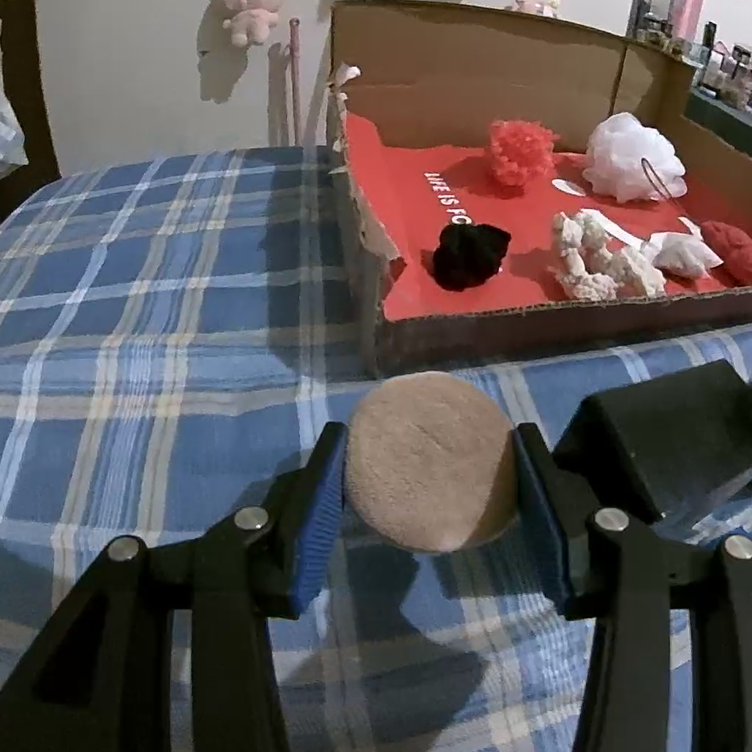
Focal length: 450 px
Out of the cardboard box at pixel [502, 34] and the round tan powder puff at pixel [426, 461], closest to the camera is the round tan powder puff.
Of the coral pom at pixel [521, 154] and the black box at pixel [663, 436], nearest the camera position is the black box.
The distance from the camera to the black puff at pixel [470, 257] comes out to 23.1 cm.
